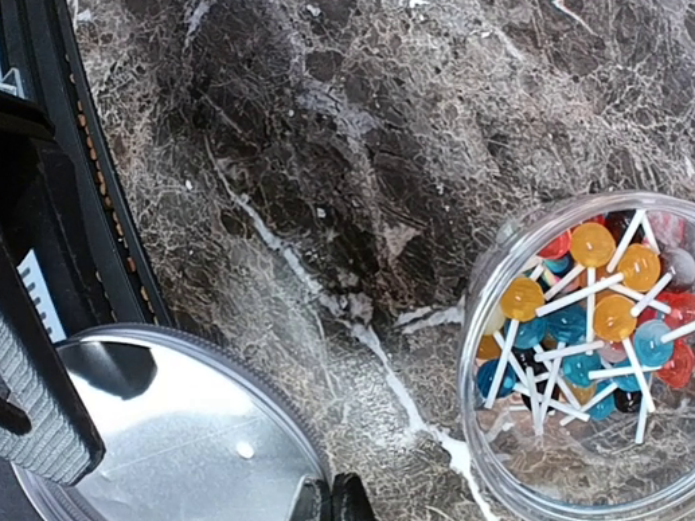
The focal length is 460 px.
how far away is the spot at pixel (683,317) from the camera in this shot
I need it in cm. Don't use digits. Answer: Twelve centimetres
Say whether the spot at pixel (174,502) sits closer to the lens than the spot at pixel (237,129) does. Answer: Yep
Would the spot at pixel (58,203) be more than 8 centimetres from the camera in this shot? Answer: Yep
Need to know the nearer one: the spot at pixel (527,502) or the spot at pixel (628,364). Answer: The spot at pixel (527,502)
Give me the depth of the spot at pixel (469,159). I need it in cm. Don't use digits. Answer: Eighteen centimetres
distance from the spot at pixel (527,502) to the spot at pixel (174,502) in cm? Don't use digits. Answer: Nine centimetres
